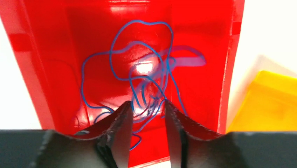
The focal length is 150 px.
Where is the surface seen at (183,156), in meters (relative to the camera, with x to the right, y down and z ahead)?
(0.015, 0.030, 0.064)

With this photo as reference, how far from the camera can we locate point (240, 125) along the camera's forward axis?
21.7 centimetres

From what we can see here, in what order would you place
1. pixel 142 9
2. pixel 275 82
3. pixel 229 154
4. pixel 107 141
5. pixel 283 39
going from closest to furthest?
pixel 229 154
pixel 107 141
pixel 142 9
pixel 275 82
pixel 283 39

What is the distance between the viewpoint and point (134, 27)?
0.483 feet

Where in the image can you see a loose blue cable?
[140,70]

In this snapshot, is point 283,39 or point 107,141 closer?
point 107,141

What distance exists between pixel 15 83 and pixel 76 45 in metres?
0.069

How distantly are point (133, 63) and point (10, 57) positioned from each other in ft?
0.356

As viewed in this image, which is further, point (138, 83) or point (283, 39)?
point (283, 39)

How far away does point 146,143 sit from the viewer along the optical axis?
18.0cm

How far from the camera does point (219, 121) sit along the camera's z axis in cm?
14.4

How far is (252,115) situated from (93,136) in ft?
0.716

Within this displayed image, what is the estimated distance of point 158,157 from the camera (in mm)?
169

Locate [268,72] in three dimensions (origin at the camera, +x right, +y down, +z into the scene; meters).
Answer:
(0.168, -0.021, 0.206)

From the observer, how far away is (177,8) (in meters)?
0.152

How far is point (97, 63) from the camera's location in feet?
0.486

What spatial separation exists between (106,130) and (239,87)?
221 millimetres

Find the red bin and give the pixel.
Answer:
(31, 70)

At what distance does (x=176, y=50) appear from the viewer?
166 mm
